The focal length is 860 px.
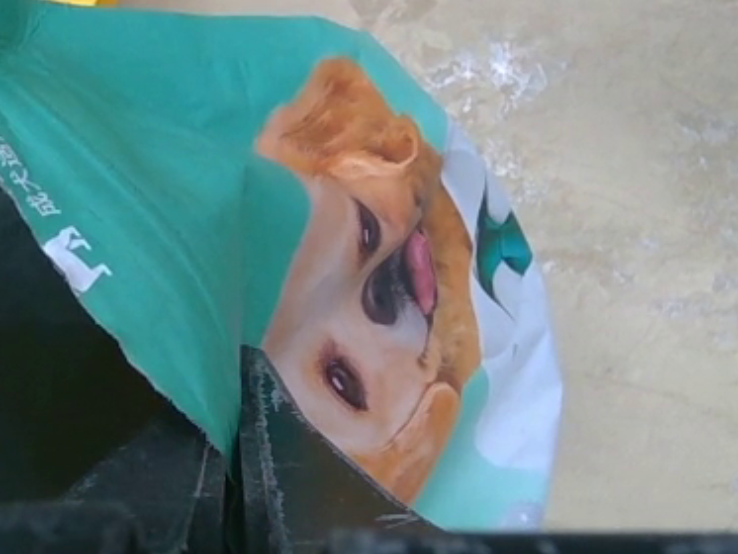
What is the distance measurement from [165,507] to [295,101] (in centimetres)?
10.5

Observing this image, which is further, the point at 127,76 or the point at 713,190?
the point at 713,190

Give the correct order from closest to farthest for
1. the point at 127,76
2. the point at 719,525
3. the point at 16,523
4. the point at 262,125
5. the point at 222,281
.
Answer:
1. the point at 16,523
2. the point at 222,281
3. the point at 127,76
4. the point at 262,125
5. the point at 719,525

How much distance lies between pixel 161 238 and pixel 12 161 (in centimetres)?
2.1

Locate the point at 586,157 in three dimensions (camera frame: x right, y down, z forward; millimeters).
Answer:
(118, -66, 495)

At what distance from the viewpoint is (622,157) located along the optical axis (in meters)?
0.50

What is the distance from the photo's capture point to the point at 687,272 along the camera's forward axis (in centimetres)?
49.9

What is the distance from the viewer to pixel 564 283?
49.0 cm

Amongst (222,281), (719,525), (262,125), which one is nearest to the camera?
(222,281)

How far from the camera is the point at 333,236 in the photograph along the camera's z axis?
168 mm

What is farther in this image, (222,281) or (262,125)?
(262,125)

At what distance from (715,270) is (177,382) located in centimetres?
45.5

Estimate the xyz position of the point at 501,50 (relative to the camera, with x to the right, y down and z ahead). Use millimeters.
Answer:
(72, -127, 492)

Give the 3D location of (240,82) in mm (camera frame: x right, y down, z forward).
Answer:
(-25, -37, 160)

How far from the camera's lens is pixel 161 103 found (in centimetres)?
14.6

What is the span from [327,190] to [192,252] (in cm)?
5.9

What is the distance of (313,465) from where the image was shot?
0.313 ft

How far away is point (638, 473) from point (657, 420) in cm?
3.1

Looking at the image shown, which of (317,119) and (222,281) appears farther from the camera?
(317,119)

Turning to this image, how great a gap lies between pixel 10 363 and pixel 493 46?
1.344 ft

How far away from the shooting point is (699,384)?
1.630ft

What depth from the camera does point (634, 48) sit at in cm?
50.3

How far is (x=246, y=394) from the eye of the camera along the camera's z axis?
11.9 centimetres
